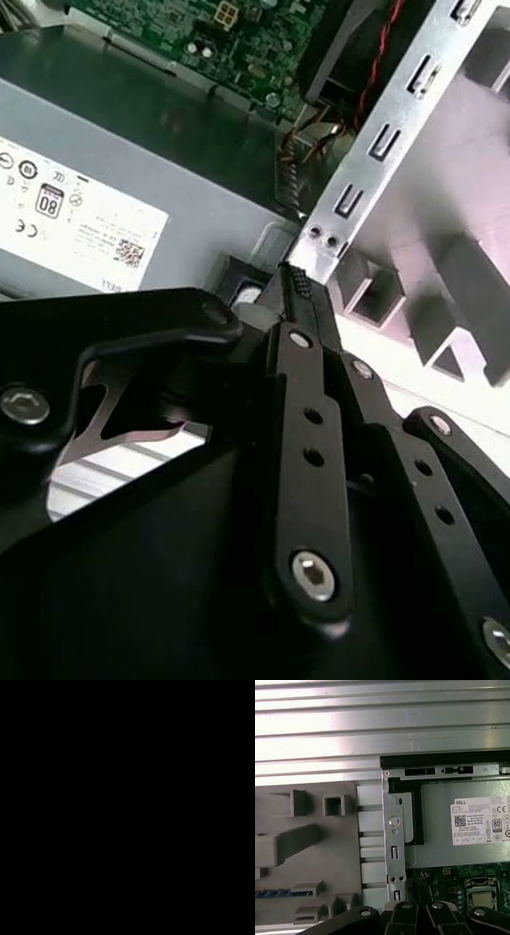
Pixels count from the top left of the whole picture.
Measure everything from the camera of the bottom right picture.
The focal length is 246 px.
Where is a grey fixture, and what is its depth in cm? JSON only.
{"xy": [279, 846], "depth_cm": 23.9}
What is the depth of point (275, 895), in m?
0.348
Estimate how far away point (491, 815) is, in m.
0.224
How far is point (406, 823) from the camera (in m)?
0.211
